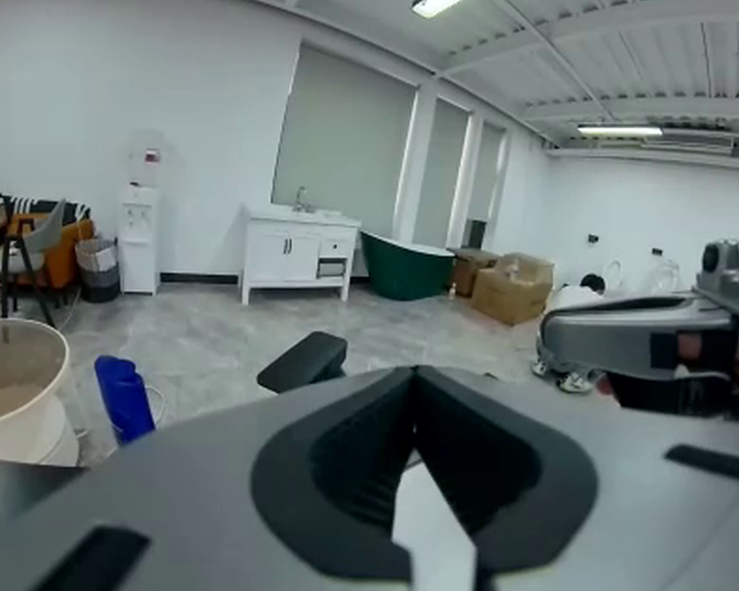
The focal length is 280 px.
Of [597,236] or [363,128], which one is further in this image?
[597,236]

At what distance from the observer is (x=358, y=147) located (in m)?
2.80

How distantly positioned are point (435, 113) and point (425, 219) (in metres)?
1.40

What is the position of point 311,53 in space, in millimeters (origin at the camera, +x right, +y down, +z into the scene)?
(-660, -2319, 2157)

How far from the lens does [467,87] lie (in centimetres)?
271.0

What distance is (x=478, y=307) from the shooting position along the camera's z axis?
301.8 cm

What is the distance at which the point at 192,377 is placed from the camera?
1.45 metres

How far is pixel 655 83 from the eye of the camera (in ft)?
4.87

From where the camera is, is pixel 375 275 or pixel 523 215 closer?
pixel 375 275

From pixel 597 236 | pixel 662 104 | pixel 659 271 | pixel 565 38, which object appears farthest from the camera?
pixel 597 236

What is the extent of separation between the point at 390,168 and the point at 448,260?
4.223ft

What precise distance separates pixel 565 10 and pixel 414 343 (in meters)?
2.94

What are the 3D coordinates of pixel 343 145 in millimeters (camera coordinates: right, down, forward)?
(-311, -1551, 2714)

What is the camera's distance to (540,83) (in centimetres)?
240.3

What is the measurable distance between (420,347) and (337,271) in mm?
1039

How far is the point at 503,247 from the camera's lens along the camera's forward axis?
434.5cm

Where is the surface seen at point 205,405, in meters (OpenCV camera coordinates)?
(-0.780, 0.546, 1.302)

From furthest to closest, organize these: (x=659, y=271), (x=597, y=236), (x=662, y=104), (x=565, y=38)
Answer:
(x=597, y=236) → (x=659, y=271) → (x=662, y=104) → (x=565, y=38)

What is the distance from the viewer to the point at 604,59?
1518 mm

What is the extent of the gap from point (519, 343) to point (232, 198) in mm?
2905

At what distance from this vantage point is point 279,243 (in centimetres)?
229.5

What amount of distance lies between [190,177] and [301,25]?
178.5 cm

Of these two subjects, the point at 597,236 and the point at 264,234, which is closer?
the point at 264,234
